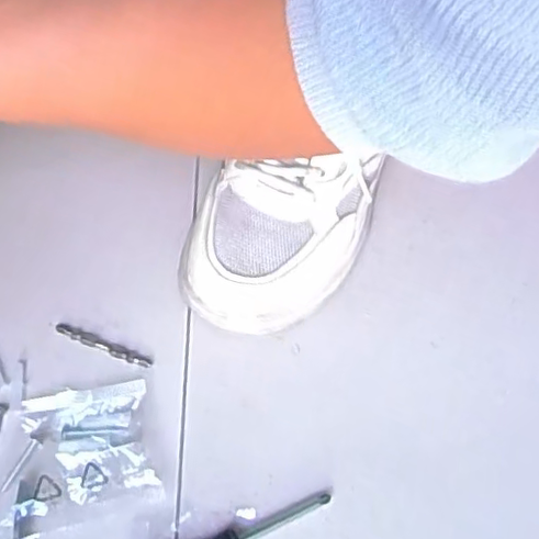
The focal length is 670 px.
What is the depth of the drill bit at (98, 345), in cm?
40.7
